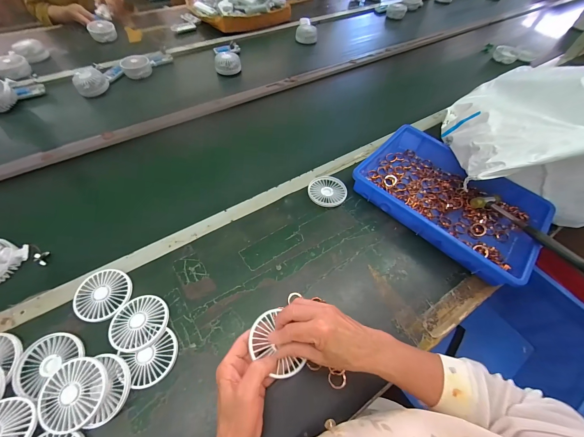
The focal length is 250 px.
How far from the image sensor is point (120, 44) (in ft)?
3.191

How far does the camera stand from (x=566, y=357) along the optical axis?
736mm

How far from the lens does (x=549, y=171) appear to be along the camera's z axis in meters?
0.507

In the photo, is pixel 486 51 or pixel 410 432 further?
pixel 486 51

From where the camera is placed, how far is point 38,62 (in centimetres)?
84.7

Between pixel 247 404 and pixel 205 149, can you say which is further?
pixel 205 149

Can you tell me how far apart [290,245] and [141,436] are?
36.2 cm

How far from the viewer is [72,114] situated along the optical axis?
769 millimetres

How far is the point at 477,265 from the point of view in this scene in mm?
472

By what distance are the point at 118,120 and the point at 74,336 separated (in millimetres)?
745

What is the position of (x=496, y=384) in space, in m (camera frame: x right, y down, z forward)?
(0.246, 0.200, 0.301)

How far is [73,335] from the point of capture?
1.305 ft

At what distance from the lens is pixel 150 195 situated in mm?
825

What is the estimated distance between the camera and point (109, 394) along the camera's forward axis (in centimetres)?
35.8

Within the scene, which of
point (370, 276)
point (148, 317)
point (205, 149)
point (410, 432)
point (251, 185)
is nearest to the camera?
point (410, 432)

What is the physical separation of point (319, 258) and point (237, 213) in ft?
0.667

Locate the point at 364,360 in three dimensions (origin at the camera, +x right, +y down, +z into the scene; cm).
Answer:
(8.8, 17.2, 30.2)

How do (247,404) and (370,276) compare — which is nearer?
(247,404)

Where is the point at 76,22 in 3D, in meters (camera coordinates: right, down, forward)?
(-0.828, -0.755, 0.961)

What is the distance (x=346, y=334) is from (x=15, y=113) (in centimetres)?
104.7

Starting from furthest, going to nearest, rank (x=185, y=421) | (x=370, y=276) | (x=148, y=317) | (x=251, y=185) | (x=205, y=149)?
(x=251, y=185), (x=205, y=149), (x=370, y=276), (x=148, y=317), (x=185, y=421)

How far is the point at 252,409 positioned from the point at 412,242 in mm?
418

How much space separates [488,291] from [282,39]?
3.677 feet
